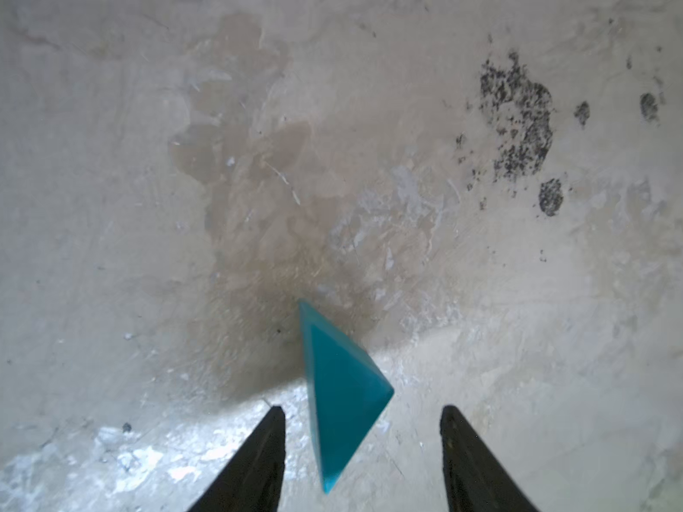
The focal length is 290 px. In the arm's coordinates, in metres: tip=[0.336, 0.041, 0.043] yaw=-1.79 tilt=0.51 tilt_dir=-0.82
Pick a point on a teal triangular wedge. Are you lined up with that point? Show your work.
Teal triangular wedge: at (350, 389)
Spot straight below the gripper: (357, 422)
Error right in the image ≈ -0.002 m
Error up in the image ≈ 0.010 m
Image right, in the arm's axes = (cos(yaw), sin(yaw)) = (cos(-1.79), sin(-1.79)) = (-0.217, -0.976)
Image up, in the arm's axes = (-sin(yaw), cos(yaw)) = (0.976, -0.217)
Move = error right × image right + error up × image up = -0.002 × (-0.217, -0.976) + 0.010 × (0.976, -0.217) = (0.010, 0.000) m
Target = tip + move = (0.336, 0.041) + (0.010, 0.000) = (0.346, 0.041) m
Distance to move = √(0.010² + 0.000²) = 0.010 m
Lined up (within 0.02 m)? 0.010 < 0.02, so yes
